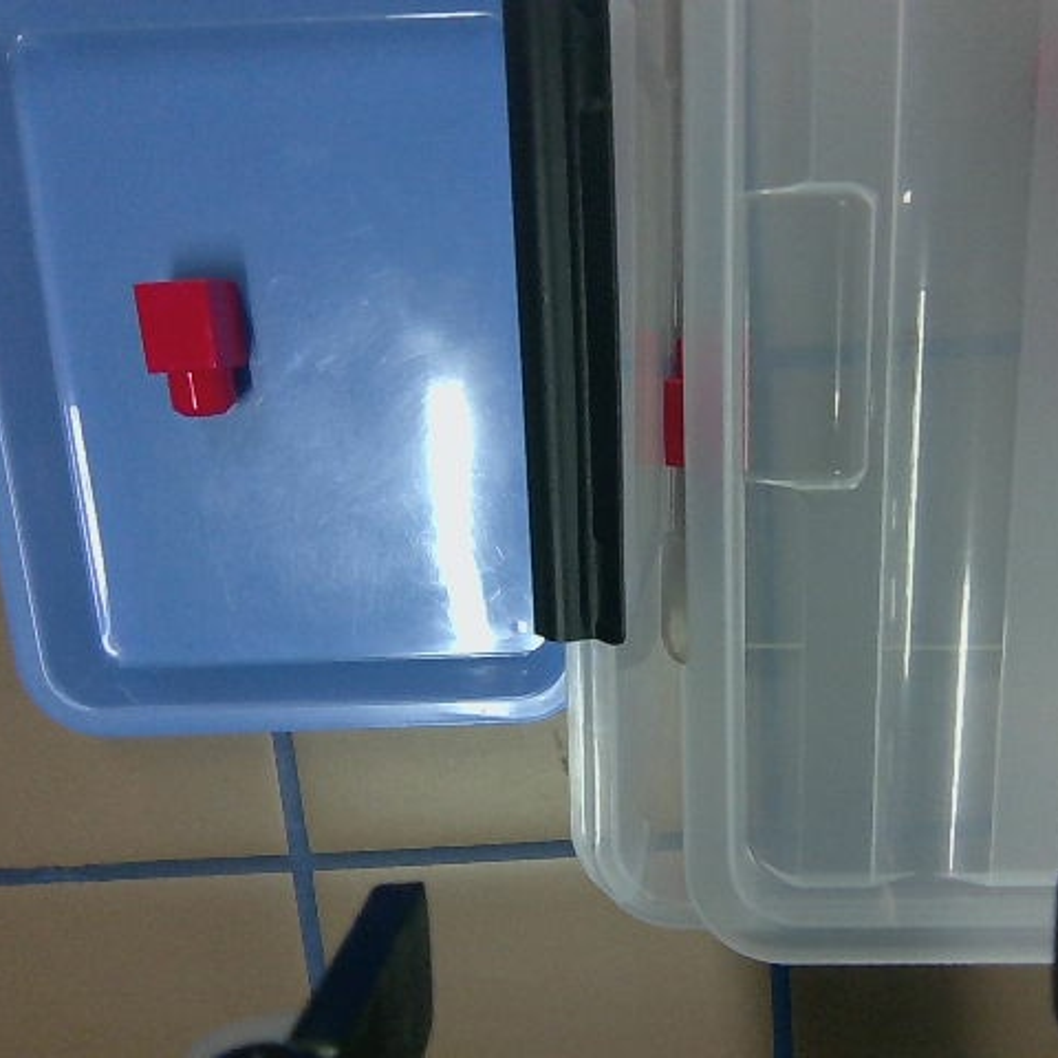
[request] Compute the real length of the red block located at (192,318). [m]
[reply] around 0.057 m
